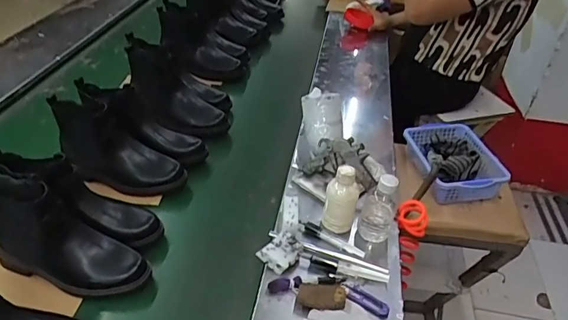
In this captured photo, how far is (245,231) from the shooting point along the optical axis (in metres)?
0.848

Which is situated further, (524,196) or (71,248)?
(524,196)

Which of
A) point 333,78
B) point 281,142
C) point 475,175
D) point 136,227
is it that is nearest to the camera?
point 136,227

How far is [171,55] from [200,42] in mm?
309

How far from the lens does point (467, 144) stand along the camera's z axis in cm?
107.9

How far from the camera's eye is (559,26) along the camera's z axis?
69.91 inches

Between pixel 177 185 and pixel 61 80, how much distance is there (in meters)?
0.633

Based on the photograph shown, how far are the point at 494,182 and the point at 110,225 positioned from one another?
77.6 centimetres

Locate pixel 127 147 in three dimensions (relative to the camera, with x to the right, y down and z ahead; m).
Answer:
(-0.326, -0.026, 0.919)

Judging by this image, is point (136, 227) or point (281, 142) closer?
point (136, 227)

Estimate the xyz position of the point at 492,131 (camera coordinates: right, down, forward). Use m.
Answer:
(0.956, -0.131, 2.026)

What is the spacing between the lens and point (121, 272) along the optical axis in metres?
0.742

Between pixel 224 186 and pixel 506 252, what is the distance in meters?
0.644

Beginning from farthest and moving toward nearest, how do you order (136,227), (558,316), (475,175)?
(558,316) → (475,175) → (136,227)

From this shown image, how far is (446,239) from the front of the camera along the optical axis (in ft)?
3.156

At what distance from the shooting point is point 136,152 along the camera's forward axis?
93.1 centimetres

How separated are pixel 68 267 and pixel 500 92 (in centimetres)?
171.7

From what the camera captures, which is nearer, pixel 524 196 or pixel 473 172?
pixel 473 172

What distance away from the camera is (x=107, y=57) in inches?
56.29

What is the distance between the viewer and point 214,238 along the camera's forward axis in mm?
851

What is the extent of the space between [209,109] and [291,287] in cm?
57.0

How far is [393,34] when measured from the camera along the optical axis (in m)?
1.808

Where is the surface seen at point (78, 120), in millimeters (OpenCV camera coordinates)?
(-401, -77, 865)
